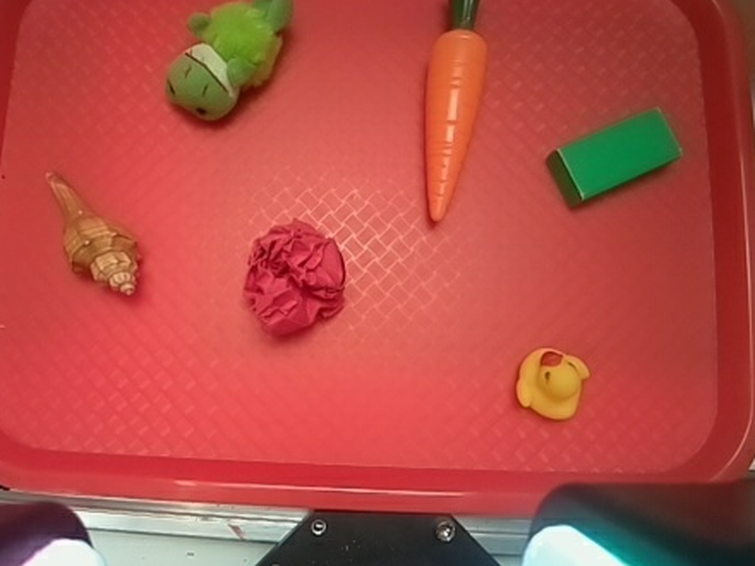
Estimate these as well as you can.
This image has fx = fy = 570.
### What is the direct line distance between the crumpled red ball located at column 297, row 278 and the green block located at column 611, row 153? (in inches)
~6.4 inches

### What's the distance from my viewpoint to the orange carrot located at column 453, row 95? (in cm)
About 26.5 centimetres.

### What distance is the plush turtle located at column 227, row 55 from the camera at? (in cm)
Close to 26.3 centimetres.

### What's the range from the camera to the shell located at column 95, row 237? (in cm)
Around 26.3 centimetres.

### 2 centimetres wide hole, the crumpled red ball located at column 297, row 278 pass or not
nope

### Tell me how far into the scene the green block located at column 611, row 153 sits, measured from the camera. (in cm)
Its depth is about 26.3 centimetres.

